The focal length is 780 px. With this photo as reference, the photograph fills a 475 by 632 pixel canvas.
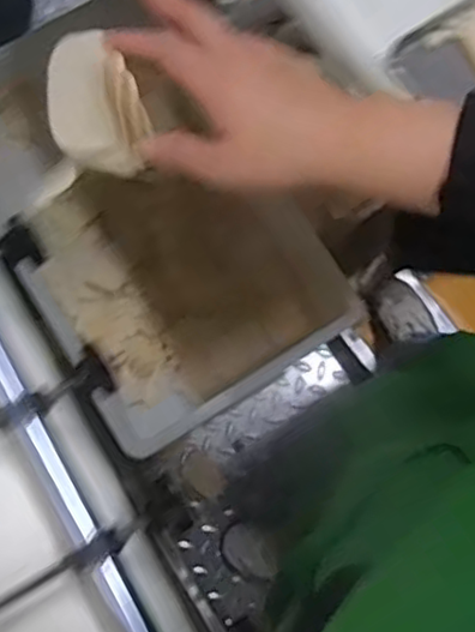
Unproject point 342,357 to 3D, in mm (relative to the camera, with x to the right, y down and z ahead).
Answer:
(184, 72, 1435)

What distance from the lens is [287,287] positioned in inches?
49.42

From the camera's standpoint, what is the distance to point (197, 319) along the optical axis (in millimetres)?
1242

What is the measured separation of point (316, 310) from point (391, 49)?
2.210 feet

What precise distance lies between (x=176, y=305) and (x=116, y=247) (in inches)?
5.16

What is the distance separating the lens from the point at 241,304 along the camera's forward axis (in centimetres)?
125.2

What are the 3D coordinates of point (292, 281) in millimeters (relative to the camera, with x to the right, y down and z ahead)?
(83, -58, 1256)

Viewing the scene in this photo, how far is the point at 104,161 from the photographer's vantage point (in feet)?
1.672

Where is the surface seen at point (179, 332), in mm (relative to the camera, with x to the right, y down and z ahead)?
(-95, 24, 1235)

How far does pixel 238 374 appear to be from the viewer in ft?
4.092

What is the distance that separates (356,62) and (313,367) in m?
0.852

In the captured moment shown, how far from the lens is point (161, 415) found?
46.79 inches

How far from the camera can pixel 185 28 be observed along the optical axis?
443mm

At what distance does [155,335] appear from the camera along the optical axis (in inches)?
48.35

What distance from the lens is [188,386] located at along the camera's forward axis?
4.037 ft
